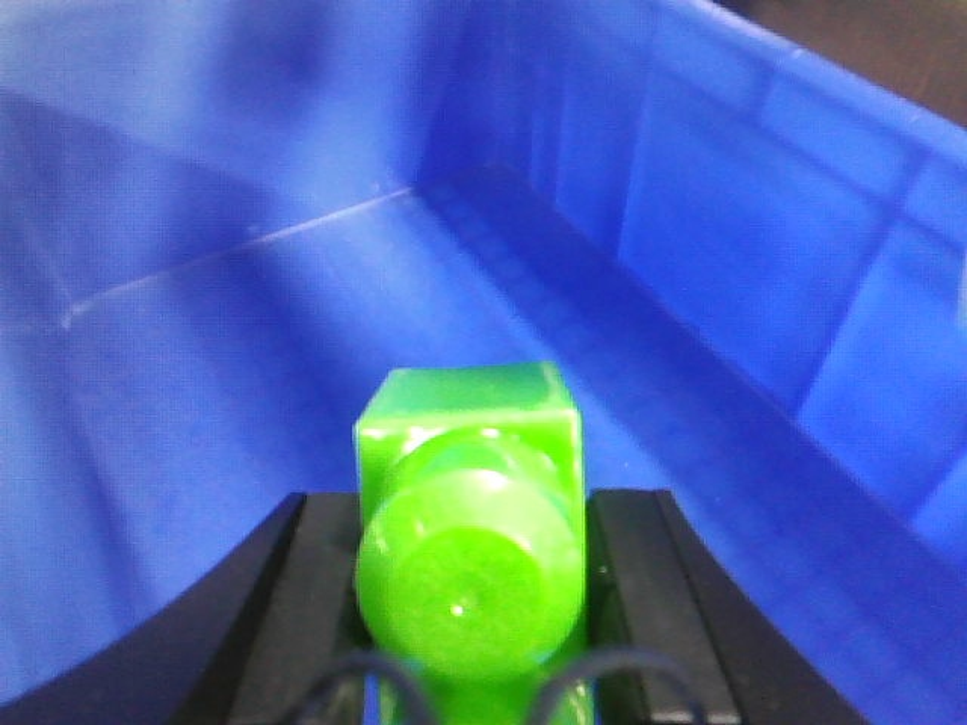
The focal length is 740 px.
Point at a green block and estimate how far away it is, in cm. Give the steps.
Position in the image: (472, 467)
Opposite edges: (361, 546), (585, 543)
Apparent span = √((585 - 361)² + (546 - 543)²) = 224 px
Physical span ≈ 2.8 cm
Depth = focal length · physical span / apparent span = 740 · 2.8 / 224 = 9.2 cm
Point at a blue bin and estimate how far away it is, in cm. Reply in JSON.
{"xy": [269, 204], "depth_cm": 44.8}
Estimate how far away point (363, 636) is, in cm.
8.9
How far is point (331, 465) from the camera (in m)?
0.355
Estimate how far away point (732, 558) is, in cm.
32.2
